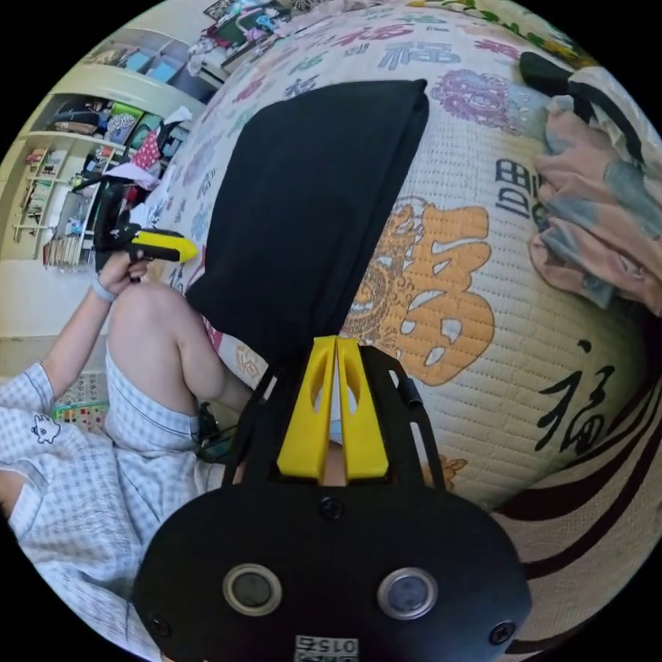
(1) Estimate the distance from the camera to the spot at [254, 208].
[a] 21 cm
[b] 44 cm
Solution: a
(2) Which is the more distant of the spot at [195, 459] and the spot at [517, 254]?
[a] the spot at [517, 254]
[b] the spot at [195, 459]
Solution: b
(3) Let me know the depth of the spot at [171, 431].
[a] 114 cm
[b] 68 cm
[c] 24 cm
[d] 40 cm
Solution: c
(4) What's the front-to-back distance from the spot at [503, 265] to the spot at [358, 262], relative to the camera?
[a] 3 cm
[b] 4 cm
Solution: b
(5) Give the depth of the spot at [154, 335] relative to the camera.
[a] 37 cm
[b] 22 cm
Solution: b
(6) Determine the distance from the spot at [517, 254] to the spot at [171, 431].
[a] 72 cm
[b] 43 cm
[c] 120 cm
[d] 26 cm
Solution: b
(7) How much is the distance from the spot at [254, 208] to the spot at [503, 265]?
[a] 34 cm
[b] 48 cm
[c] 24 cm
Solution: c
